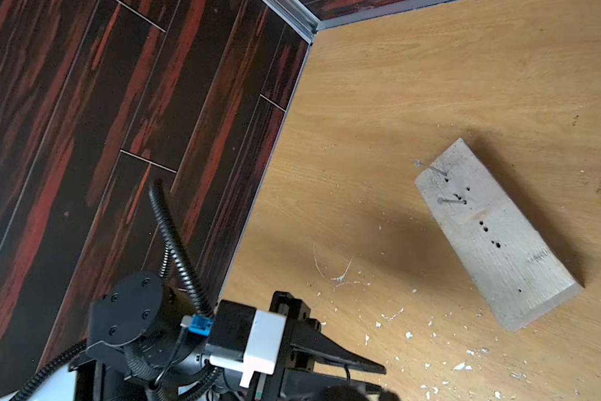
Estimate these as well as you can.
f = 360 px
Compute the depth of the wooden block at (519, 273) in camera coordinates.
36.2 centimetres
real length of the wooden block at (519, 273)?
19.9 centimetres
